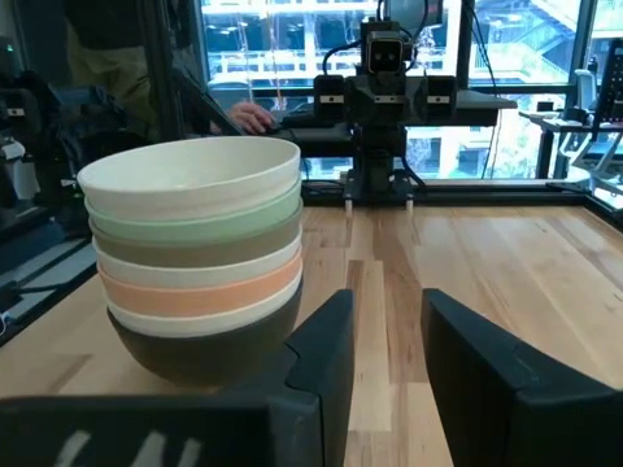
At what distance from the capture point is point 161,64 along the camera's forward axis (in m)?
0.706

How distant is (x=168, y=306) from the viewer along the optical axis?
27.3 centimetres

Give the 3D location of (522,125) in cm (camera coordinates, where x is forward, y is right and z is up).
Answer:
(336.6, 176.4, 90.7)

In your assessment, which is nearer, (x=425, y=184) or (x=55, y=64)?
(x=425, y=184)

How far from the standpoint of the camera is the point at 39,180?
2.737ft

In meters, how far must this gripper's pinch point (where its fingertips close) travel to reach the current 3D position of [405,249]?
0.482

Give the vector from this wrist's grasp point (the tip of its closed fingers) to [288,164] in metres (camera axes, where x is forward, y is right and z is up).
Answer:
(0.175, -0.035, 0.065)

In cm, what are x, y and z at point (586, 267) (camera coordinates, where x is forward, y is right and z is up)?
(49.6, 34.5, -4.3)

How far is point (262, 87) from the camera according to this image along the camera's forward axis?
152.52 inches

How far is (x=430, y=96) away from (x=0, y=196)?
0.711m

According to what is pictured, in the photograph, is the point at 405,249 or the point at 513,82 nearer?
the point at 405,249

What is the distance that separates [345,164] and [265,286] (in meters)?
0.892

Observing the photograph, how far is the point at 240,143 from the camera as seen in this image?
1.210 feet

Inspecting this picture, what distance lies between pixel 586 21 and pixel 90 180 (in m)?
4.244

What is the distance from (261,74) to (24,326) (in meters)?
3.720

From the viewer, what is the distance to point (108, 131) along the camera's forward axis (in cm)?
98.0

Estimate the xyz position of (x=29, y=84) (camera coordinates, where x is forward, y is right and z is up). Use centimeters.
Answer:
(76.0, -47.5, 25.2)

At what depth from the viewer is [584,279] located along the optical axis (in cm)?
46.9

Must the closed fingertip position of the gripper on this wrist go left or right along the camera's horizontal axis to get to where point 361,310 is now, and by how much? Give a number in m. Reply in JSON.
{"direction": "right", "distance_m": 0.032}

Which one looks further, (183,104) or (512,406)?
(183,104)

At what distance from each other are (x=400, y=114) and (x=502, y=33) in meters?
3.621

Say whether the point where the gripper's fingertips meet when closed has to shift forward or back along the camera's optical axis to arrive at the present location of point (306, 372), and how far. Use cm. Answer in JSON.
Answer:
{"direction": "back", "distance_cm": 4.4}

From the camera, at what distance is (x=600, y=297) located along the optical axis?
0.432m

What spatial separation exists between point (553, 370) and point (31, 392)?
0.410 metres

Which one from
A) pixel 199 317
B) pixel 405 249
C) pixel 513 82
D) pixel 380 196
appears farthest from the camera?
pixel 513 82

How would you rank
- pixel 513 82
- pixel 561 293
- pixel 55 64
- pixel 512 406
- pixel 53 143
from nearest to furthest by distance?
pixel 512 406, pixel 561 293, pixel 53 143, pixel 55 64, pixel 513 82

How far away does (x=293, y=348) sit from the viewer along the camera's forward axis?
73 mm
